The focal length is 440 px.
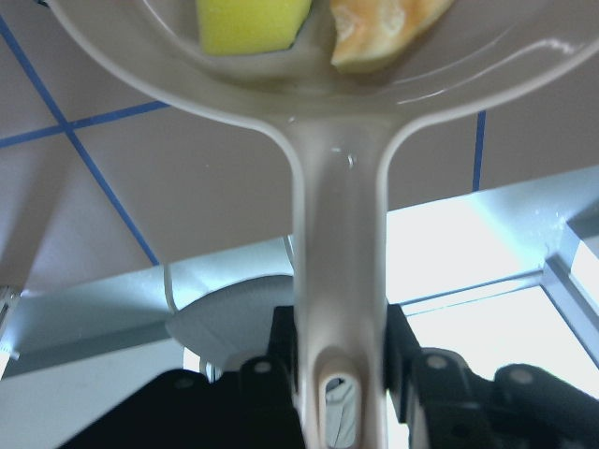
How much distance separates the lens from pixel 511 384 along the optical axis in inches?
4.03

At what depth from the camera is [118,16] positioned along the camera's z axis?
164 mm

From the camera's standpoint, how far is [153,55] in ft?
0.55

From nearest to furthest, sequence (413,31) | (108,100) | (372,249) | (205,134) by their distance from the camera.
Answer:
(372,249) < (413,31) < (108,100) < (205,134)

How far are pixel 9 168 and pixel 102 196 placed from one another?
10.4 cm

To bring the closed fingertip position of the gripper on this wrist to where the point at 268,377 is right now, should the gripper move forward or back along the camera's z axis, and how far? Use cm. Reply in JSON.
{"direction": "back", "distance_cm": 5.3}

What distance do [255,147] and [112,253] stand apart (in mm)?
265

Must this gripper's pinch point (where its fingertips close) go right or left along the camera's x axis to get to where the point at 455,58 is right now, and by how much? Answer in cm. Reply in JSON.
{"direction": "right", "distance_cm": 5.0}

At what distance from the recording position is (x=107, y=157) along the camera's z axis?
1.708 ft

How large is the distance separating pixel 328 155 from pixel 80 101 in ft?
1.40

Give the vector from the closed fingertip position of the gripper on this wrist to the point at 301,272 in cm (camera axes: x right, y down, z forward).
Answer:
(-1.3, -2.2, -1.5)

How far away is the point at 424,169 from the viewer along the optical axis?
601mm

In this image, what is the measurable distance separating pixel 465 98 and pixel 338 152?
0.166 feet

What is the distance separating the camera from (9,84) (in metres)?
0.45

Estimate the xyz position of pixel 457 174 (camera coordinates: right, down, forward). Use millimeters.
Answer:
(210, -68, 614)

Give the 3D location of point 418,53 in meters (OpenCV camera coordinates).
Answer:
(0.046, -0.070, 0.181)

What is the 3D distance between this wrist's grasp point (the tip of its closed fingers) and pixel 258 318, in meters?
1.30

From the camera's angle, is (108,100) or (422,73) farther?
(108,100)

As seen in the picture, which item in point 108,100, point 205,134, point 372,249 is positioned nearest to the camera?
point 372,249

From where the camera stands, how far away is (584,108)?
0.57 meters

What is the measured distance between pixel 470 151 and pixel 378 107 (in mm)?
467

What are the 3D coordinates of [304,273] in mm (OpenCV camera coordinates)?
(-1, 17, 144)

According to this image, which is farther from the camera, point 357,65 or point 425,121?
point 357,65

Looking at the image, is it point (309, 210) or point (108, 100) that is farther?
point (108, 100)

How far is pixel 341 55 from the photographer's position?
0.595 feet

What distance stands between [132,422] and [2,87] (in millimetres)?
492

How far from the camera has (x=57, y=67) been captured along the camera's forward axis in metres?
0.45
